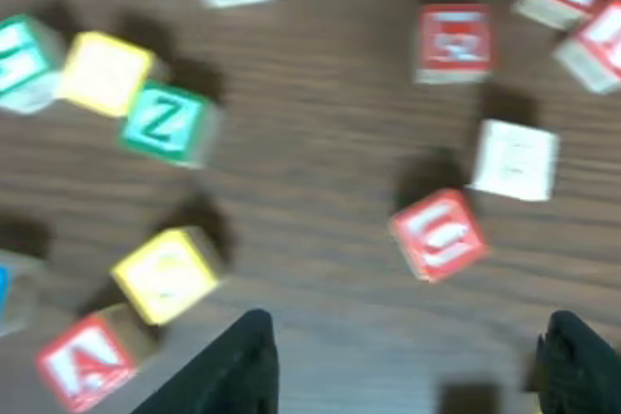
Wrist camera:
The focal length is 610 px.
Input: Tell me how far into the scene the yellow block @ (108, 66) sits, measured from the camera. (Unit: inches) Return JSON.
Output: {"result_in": 10.2}
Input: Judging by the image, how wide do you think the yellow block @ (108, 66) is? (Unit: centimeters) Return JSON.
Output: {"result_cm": 3.2}
